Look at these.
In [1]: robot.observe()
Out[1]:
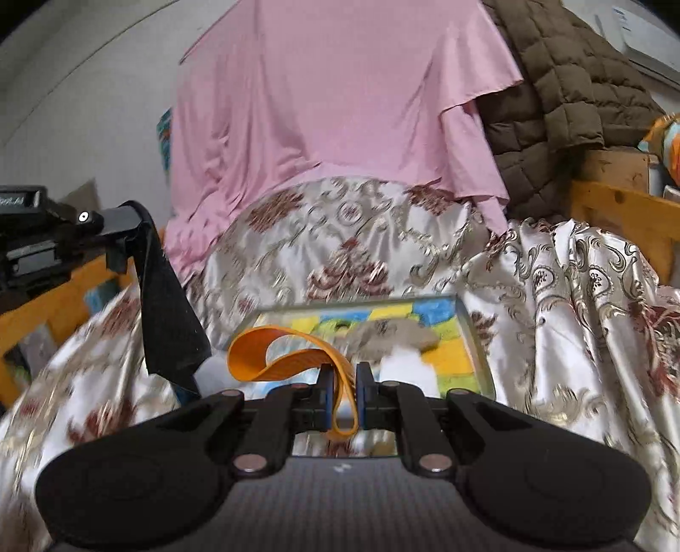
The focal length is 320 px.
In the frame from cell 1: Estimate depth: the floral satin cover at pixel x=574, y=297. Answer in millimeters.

348

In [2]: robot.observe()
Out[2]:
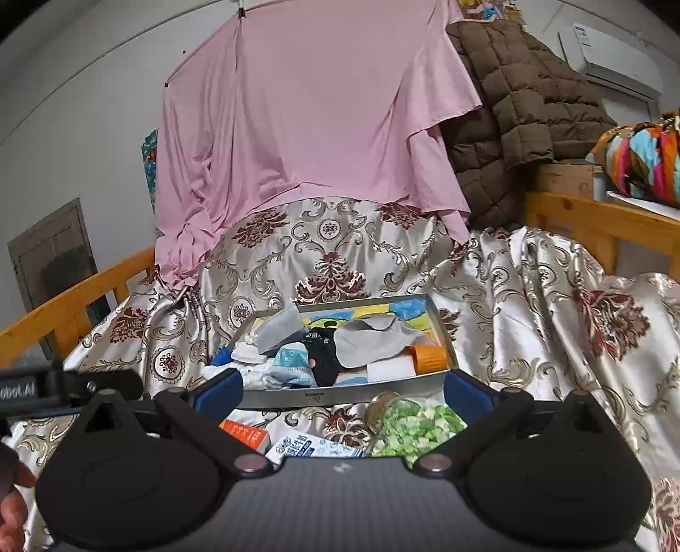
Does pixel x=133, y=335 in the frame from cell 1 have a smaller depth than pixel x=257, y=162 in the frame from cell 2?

yes

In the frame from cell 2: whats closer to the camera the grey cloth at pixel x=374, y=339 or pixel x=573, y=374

pixel x=573, y=374

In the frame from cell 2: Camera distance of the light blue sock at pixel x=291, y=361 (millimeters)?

405

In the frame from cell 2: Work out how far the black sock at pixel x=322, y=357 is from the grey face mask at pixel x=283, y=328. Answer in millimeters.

81

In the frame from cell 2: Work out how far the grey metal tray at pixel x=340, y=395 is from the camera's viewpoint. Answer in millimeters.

367

